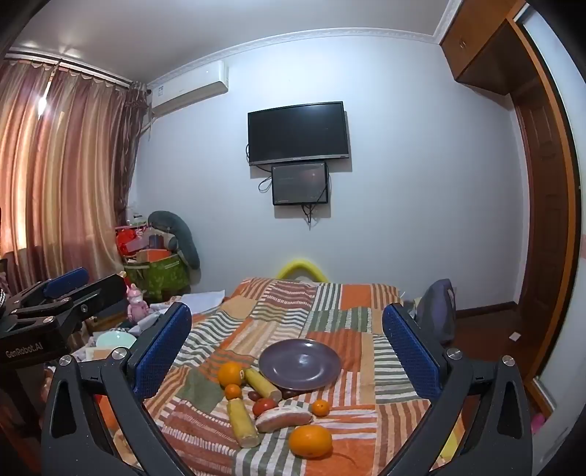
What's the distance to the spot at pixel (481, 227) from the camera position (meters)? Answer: 1.315 meters
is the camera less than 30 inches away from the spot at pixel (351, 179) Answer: no
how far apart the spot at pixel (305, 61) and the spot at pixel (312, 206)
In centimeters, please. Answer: 125.3 centimeters
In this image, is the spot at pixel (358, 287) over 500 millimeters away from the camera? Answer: yes
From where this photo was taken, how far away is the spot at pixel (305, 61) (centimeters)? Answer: 143.6 centimeters
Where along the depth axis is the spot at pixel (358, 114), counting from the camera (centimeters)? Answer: 143.2 centimeters
